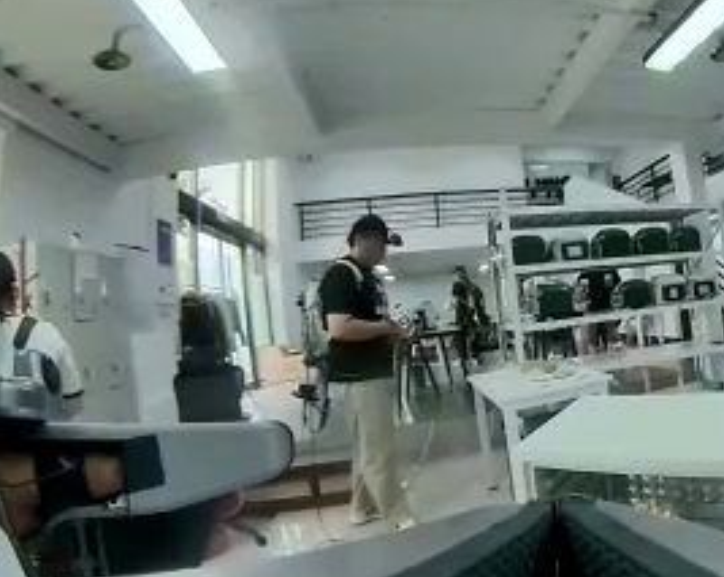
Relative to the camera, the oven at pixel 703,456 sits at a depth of 11.7 in.
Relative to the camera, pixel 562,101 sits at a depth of 108.9 in.
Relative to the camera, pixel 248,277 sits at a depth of 235.3 in.
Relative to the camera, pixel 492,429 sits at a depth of 95.8 in.
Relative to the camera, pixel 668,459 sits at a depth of 12.7 in.
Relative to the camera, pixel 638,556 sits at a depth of 2.4 in.
